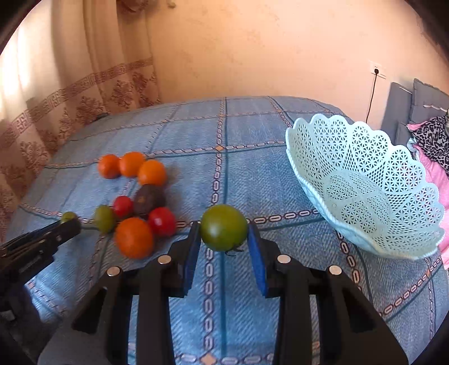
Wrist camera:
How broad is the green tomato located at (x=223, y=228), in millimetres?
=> 31 millimetres
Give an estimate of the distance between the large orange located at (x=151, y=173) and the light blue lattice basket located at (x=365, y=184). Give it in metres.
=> 0.265 metres
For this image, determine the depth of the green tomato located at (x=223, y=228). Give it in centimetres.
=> 10.5 centimetres
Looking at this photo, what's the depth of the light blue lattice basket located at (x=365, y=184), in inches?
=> 6.5 inches
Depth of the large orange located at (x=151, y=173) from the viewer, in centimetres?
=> 18.8 centimetres
